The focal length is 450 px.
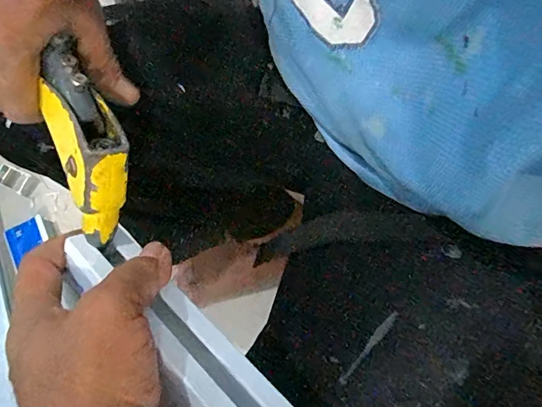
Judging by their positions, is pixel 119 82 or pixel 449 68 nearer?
pixel 449 68

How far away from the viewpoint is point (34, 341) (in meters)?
0.203

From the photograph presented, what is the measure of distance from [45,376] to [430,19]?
0.220m

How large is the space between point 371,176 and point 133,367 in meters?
0.217

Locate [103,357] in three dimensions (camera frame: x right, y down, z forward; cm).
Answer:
(-7.1, 6.4, 19.0)

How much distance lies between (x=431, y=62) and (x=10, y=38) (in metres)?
0.226

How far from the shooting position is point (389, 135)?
24.6 cm

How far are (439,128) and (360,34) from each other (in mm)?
62

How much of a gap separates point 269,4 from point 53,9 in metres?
0.132

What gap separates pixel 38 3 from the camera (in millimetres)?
239

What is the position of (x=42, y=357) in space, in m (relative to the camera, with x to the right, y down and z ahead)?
(-0.099, 0.066, 0.193)

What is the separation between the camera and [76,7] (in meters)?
0.256

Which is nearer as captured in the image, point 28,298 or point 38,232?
point 28,298

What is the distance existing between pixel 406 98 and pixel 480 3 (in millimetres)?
62

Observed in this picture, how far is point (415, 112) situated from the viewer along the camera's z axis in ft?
0.738

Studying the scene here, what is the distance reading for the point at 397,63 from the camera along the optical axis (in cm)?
22.3

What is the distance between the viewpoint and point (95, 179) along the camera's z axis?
230 mm

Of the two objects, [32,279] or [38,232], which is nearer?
[32,279]

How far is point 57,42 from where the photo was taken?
25.4 centimetres

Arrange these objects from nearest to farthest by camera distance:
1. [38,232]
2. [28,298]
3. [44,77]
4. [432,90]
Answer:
[432,90] < [28,298] < [44,77] < [38,232]

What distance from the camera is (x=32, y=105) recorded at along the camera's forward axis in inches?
10.93

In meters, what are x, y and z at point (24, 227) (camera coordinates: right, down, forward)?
(-0.380, 0.036, 0.664)

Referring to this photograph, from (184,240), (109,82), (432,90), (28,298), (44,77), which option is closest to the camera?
(432,90)
